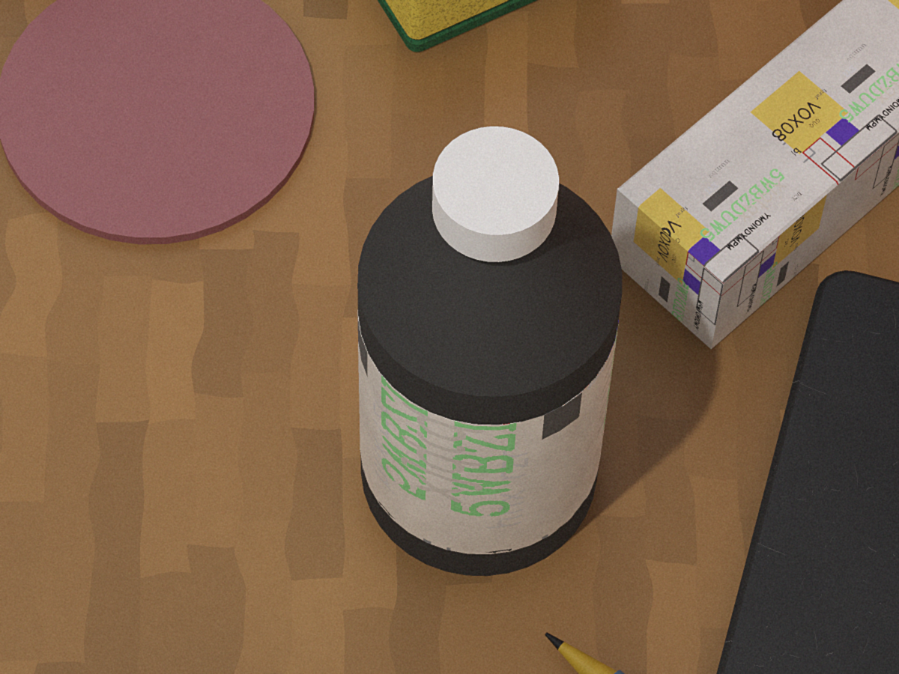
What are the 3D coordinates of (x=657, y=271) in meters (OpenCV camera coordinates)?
(0.059, -0.019, 0.902)

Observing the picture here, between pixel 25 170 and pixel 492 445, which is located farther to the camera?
pixel 25 170

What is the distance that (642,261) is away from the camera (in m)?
0.91

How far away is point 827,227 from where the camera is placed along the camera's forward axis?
2.985 feet

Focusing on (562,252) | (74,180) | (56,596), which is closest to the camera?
(562,252)

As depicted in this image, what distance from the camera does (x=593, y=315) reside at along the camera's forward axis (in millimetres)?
781

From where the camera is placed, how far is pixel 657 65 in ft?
3.13

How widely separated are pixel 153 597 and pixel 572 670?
117mm

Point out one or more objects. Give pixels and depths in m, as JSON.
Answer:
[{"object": "bottle", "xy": [485, 357], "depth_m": 0.772}]

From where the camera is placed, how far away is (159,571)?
873 mm

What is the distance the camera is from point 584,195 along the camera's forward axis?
932mm

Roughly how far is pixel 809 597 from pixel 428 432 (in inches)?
5.10

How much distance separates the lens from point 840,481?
0.88m

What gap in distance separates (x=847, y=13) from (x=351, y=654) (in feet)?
0.77

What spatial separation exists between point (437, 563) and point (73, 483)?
10.5cm

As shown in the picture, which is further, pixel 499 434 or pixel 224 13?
pixel 224 13

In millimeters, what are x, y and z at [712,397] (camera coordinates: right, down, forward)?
(75, 17, 901)

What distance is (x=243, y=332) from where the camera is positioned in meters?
0.91
